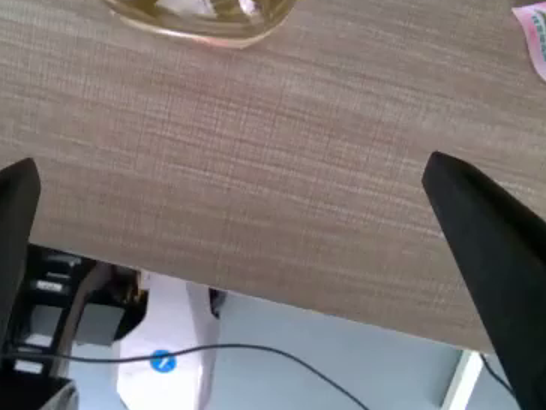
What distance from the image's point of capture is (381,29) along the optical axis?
0.247 m

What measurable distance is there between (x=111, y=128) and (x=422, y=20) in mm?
162

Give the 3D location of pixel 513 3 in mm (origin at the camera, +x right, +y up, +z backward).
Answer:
(111, 95, -250)

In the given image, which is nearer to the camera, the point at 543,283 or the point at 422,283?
the point at 543,283

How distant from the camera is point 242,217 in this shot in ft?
0.873

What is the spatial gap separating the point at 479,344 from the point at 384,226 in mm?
90

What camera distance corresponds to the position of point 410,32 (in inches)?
9.80

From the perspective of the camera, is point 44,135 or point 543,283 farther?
point 44,135

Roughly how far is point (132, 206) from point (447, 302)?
18.0cm

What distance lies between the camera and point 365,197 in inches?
10.58

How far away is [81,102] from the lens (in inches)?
9.57

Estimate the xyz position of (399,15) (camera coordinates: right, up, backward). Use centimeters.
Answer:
(5.9, 9.1, -24.6)

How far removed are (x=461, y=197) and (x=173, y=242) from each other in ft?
0.599

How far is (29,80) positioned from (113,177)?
0.067 meters

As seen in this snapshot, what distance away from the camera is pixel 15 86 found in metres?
0.238

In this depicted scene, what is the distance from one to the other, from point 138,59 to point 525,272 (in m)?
0.203

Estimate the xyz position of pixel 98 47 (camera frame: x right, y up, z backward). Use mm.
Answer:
(-88, 80, -237)

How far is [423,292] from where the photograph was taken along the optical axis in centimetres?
28.5

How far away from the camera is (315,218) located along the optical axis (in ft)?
0.884

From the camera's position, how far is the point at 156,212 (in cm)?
26.1
